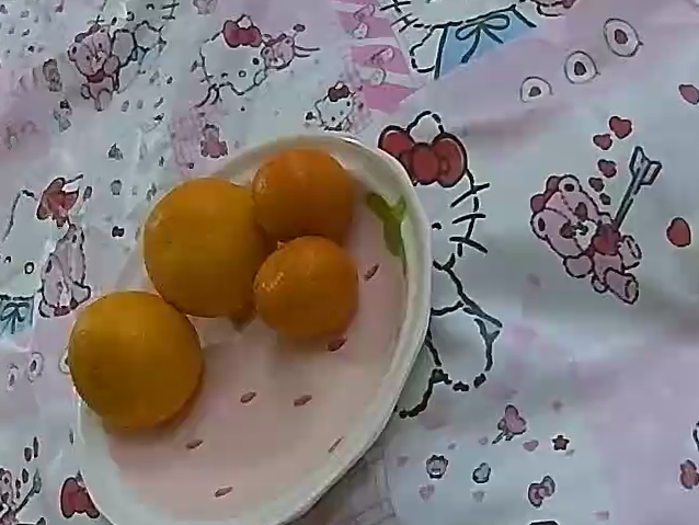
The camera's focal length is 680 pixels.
Question: Is it wrong to say that the tangerine near column 309, row 285 sits left of the orange near column 133, row 344 from the camera's point of view?
Answer: yes

Question: For a person facing the camera, which one is on their left, the tangerine near column 309, row 285 or the orange near column 133, row 344?
Answer: the tangerine

